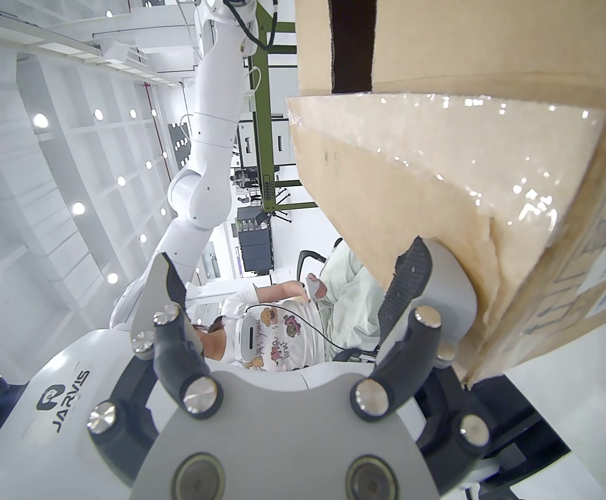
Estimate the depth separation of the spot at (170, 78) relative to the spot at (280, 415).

Something like 5.4 metres.

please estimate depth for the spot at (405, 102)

It's about 0.1 metres away.

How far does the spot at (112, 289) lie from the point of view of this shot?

Estimated at 4.5 metres.

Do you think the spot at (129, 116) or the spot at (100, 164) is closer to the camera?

The spot at (100, 164) is closer.

